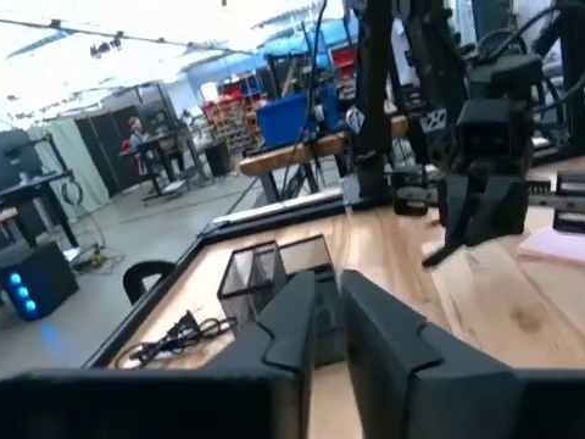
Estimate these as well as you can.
foreground pick, the point at x=430, y=289 vs the point at x=121, y=229 = The point at x=430, y=289
distance camera to the point at x=516, y=332 = 35 centimetres
estimated 3D distance, the point at x=568, y=282 to the point at x=430, y=289 = 13 centimetres
distance from camera to the point at x=177, y=171 = 573 centimetres
the point at x=105, y=243 depth value = 427 centimetres
3D distance between the point at x=177, y=171 and the point at x=105, y=243 = 179 centimetres
closer one (the point at x=568, y=282, the point at x=176, y=404) = The point at x=176, y=404
